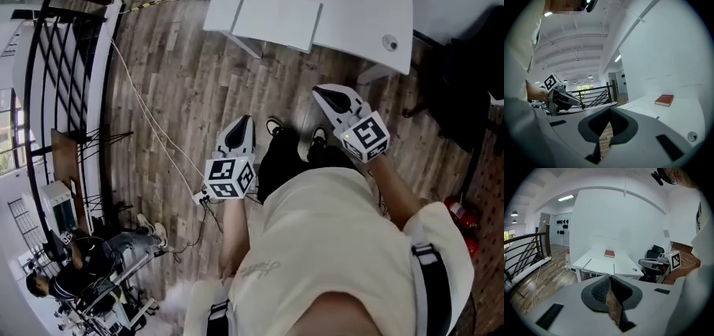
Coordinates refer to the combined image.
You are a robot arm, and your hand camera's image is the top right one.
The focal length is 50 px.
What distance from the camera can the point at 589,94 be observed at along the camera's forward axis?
10.340ft

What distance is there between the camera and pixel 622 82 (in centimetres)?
463.7

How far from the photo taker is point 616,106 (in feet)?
7.15

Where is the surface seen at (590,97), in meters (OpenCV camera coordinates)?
(-1.240, 0.915, 3.113)

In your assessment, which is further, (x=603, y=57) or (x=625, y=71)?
(x=603, y=57)

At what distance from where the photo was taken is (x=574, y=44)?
6.583ft

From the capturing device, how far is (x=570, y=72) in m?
4.62

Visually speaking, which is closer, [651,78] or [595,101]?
[651,78]

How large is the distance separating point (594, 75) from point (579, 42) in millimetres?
3608

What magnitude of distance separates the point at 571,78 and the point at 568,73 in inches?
23.71

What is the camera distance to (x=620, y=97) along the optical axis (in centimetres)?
353.6

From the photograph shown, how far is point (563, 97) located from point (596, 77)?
538.1 cm

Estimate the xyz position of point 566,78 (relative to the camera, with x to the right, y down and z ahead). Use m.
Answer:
(-4.886, -0.530, 4.704)

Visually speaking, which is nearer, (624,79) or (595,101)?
(595,101)

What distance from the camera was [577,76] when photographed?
4857 mm

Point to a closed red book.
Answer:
(664, 100)

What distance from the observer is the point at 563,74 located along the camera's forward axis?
4396 mm

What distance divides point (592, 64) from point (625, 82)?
12.342 feet
